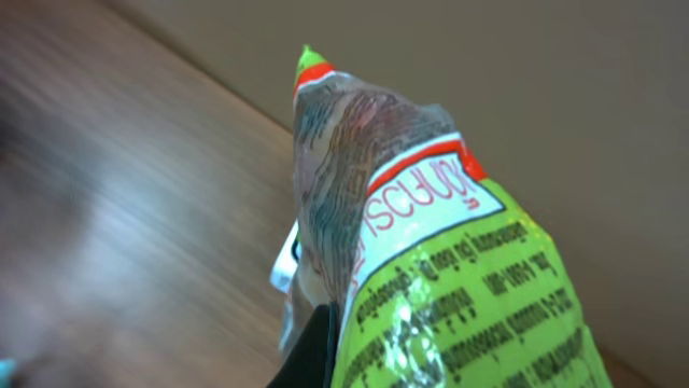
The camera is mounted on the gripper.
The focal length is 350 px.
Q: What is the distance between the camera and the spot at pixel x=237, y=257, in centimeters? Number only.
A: 46.0
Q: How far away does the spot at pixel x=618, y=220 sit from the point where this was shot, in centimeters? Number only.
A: 34.7
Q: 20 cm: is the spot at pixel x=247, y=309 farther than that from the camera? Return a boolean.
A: true
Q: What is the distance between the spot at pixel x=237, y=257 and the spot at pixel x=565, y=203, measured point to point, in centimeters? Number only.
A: 39.4
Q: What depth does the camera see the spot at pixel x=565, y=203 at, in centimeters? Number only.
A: 36.9
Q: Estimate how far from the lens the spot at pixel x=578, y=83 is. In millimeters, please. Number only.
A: 273
